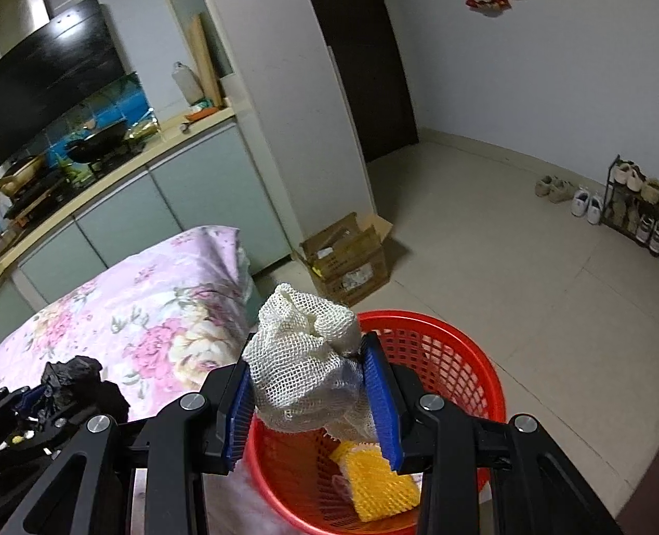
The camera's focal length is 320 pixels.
How far is point (355, 521) from me, looking through this camera? Tell me briefly.
That's 21.1 cm.
Between point (465, 96) and point (100, 249), how far is it? Tell me briefly.
Around 215.2 cm, point to point.
Guess how far point (465, 96) is from the lens. Tell me briefly.
About 169.1 cm from the camera.
